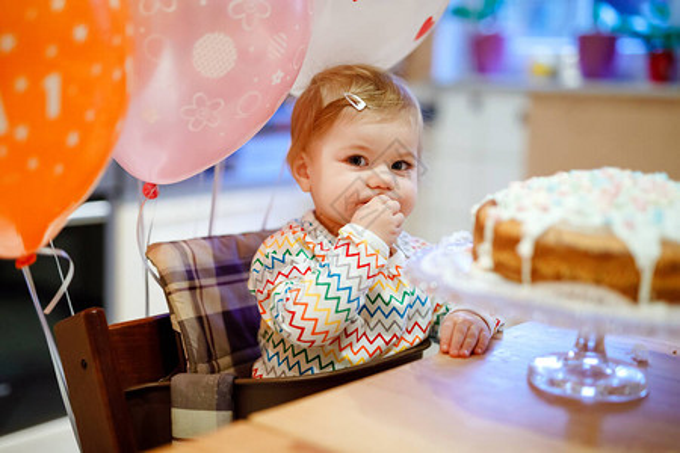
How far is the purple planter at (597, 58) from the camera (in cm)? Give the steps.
Opposite edges: (597, 32), (597, 78)
True size ~ 21.1 cm
Apparent size = 78 - 32 = 46 px
Focal length ~ 800 px
Distance from the camera = focal length * true size / apparent size = 800 * 21.1 / 46 = 367.0 cm
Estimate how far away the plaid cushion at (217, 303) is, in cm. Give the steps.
Opposite edges: (209, 236), (209, 373)
True size ~ 22.9 cm
Apparent size = 373 - 236 = 137 px
Distance from the camera = focal length * true size / apparent size = 800 * 22.9 / 137 = 133.7 cm
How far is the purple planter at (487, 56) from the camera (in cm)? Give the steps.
Opposite edges: (487, 33), (487, 74)
True size ~ 21.5 cm
Apparent size = 74 - 33 = 41 px
Distance from the camera = focal length * true size / apparent size = 800 * 21.5 / 41 = 419.5 cm
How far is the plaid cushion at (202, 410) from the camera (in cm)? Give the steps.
Opposite edges: (195, 373), (195, 438)
True size ~ 9.3 cm
Apparent size = 438 - 373 = 65 px
Distance from the camera = focal length * true size / apparent size = 800 * 9.3 / 65 = 114.5 cm
